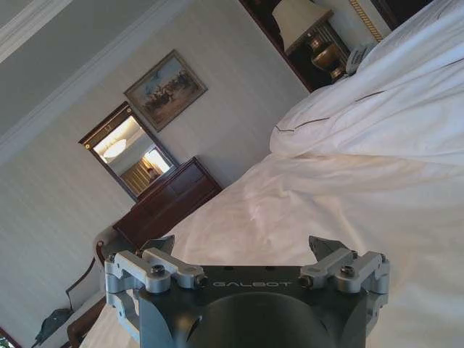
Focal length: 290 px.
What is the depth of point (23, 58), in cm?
244.7
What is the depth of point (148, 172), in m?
3.41
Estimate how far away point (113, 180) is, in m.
3.42
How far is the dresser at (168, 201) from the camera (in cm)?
310.2
